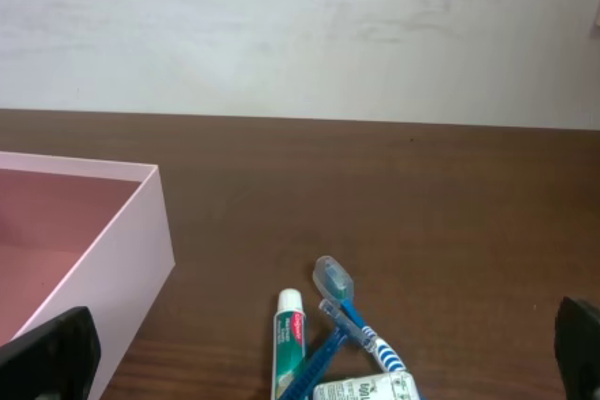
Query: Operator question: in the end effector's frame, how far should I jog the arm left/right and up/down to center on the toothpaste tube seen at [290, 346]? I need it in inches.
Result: Move the gripper 0.5 in left and 5.4 in down.
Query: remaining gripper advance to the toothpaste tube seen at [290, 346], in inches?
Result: Looks like 5.0 in.
